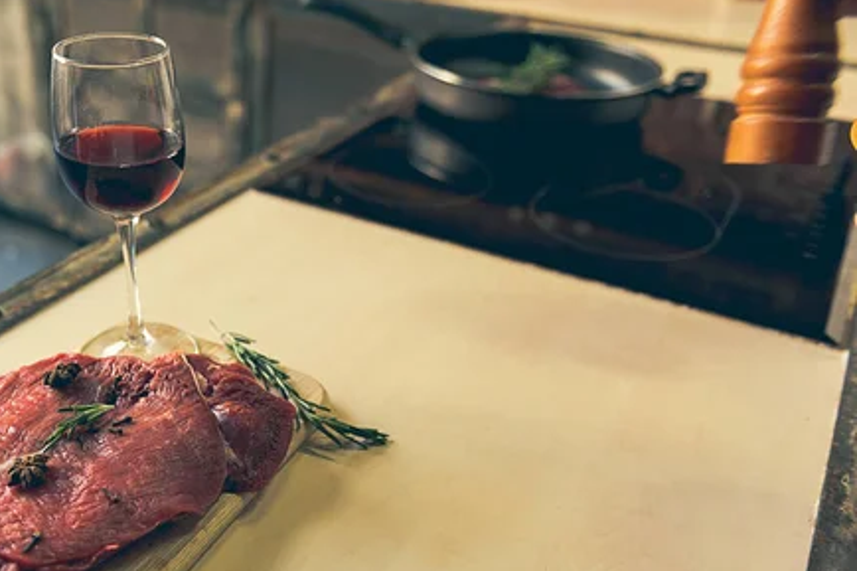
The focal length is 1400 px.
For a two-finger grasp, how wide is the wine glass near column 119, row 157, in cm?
I'd put it at 7.2cm.
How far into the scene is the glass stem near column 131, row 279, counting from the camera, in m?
Depth: 0.848m.
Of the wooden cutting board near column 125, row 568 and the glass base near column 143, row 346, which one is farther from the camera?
I think the glass base.
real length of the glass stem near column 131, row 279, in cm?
Around 7.8cm, longest side.
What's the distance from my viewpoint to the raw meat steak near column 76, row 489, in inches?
Roughly 27.8in.
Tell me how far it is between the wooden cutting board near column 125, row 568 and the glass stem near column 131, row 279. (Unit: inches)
Roughly 8.5in in a straight line.
